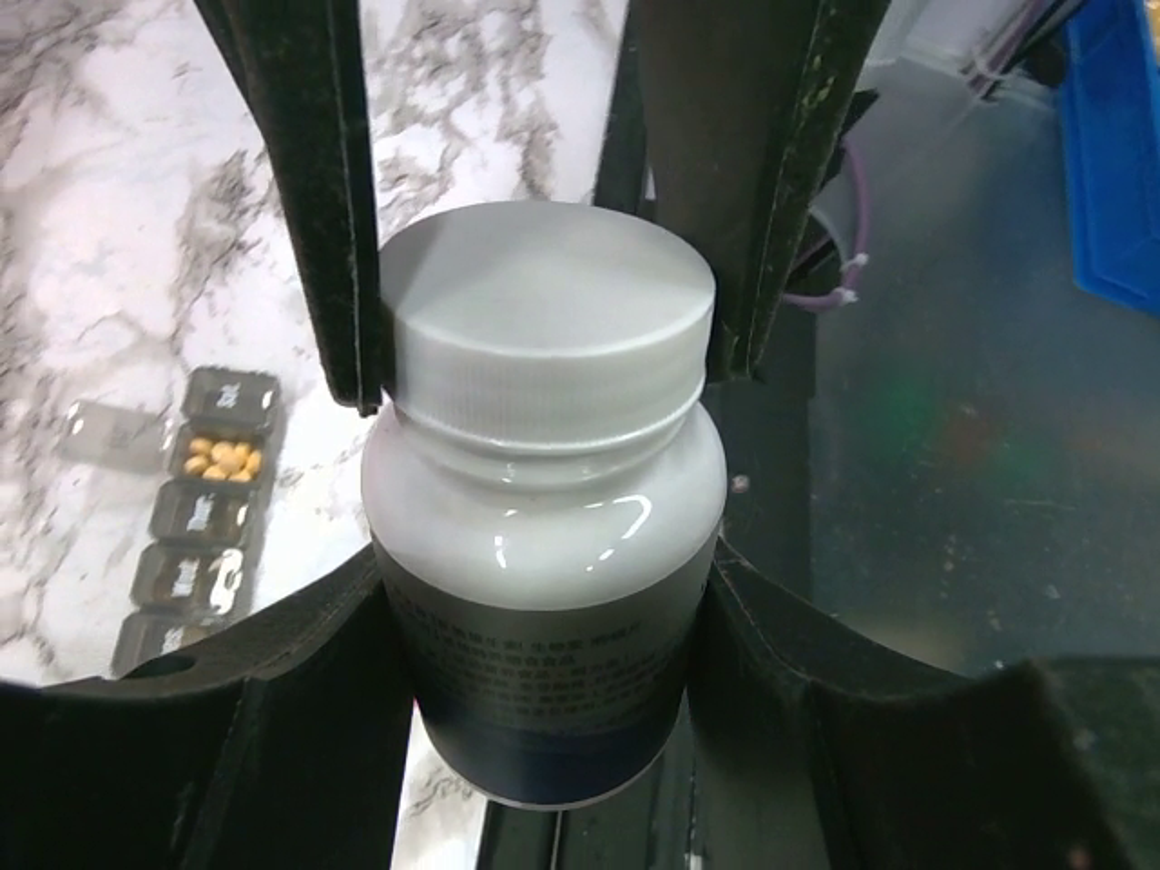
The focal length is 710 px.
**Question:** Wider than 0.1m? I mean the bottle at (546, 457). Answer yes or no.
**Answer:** No

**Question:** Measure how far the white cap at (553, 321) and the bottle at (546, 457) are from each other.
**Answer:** 0.014m

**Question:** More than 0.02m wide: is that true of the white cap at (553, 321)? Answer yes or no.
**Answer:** Yes

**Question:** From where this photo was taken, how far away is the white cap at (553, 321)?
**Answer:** 0.071m

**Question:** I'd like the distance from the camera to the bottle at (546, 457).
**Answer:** 0.075m

